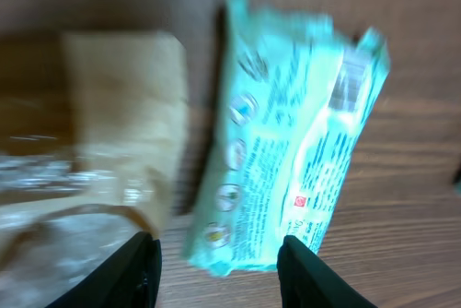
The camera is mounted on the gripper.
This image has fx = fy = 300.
vertical TCP jog to the teal packet at (303, 78) in wrist frame = up: 4.3 cm
depth at the teal packet at (303, 78) = 11.9 cm
the teal packet at (303, 78) left-right relation to gripper = right
